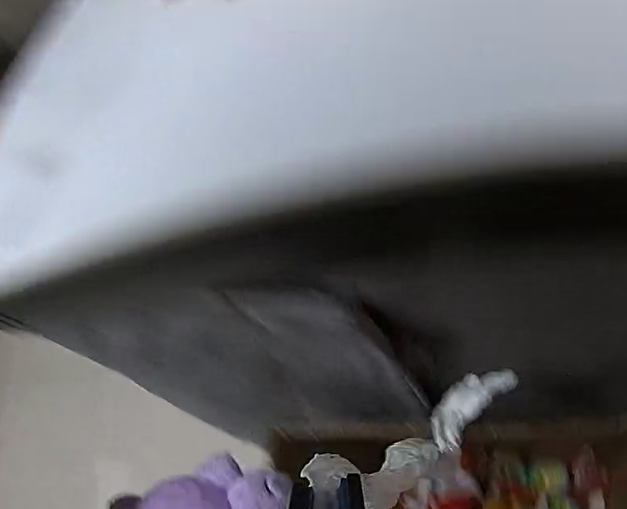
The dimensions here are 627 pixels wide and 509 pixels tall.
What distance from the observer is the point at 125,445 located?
114.4cm

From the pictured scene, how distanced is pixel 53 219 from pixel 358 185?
0.179m

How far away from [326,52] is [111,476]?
4.065 ft

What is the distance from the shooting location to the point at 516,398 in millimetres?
429

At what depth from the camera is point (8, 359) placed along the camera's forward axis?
5.290 ft

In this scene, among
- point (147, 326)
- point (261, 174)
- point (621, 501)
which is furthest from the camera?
point (621, 501)

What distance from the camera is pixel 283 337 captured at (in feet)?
1.120

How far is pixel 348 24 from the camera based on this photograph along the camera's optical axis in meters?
0.199

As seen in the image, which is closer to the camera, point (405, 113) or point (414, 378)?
point (405, 113)

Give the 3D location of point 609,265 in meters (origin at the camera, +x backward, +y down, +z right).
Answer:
(-0.196, -0.002, 0.131)

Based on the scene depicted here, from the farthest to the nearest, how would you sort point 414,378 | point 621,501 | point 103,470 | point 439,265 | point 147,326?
point 103,470 → point 621,501 → point 414,378 → point 147,326 → point 439,265

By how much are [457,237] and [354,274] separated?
60mm

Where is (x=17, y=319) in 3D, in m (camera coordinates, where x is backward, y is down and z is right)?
(-0.329, 0.037, -0.223)

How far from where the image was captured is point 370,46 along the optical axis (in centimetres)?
18.5

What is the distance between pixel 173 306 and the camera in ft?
0.975

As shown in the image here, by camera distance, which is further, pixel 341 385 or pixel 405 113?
pixel 341 385

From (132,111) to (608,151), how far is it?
0.745 ft

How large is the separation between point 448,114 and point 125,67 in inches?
8.96

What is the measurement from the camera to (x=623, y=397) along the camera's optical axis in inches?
14.96

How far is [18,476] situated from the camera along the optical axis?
1.324 metres

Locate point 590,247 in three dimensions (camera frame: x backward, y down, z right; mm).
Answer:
(-185, -8, 113)

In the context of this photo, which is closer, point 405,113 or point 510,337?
point 405,113

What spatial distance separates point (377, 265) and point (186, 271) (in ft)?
0.303
